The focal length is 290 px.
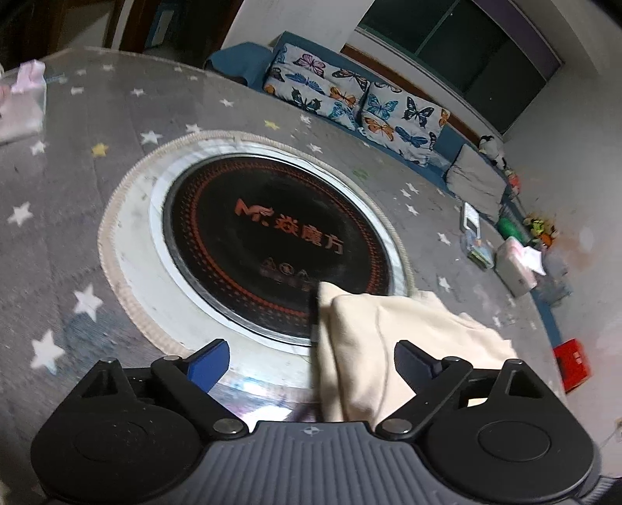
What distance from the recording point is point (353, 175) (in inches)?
15.56

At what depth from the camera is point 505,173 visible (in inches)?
81.81

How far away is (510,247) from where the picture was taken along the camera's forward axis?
472 mm

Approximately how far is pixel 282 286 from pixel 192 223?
8.9 centimetres

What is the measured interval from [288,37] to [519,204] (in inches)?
92.65

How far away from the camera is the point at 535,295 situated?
5.053 ft

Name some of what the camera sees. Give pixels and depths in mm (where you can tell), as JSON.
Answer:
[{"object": "cream garment", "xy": [388, 349]}, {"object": "grey star cloth", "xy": [78, 241], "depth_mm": 150}, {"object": "round black hob", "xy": [272, 233], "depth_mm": 252}]

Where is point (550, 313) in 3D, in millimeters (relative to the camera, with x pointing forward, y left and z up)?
(1572, -1749, -291)

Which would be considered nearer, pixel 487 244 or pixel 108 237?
pixel 108 237

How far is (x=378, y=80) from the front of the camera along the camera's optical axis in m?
1.58

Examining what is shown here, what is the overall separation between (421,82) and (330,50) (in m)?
1.02

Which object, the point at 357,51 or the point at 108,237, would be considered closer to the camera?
the point at 108,237

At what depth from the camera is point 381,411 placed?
162 mm

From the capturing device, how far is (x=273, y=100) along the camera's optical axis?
45.0cm

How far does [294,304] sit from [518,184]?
9.369 feet

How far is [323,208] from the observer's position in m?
0.31

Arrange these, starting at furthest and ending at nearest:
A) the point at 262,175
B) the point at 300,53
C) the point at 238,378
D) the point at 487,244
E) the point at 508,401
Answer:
the point at 300,53 > the point at 487,244 > the point at 262,175 > the point at 238,378 > the point at 508,401

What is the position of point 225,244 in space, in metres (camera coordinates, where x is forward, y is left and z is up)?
(0.219, 0.068, 0.023)
